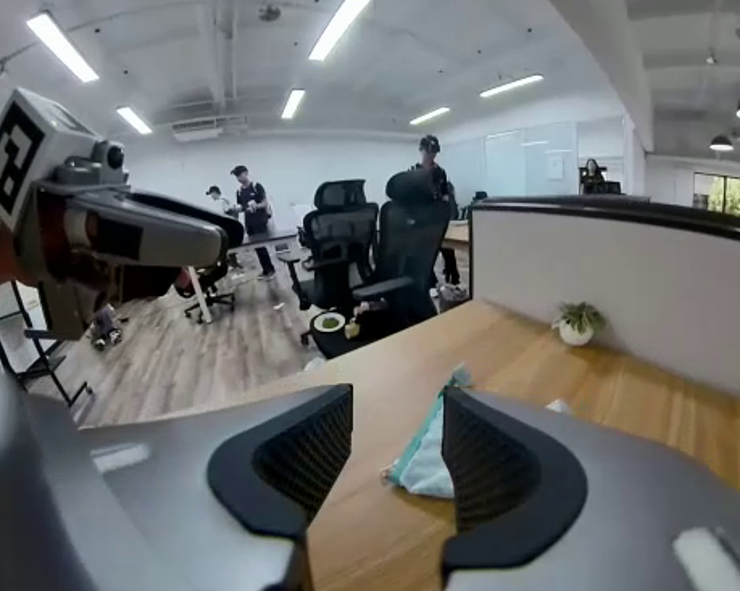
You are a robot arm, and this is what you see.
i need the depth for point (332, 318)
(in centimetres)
129.3 cm.
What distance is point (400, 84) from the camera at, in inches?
169.1 in.
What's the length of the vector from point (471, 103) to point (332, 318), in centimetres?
637.4 cm.
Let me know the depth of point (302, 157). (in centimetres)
501.4 cm.
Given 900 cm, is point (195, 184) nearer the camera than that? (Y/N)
Y.
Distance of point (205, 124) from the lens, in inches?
149.6 in.
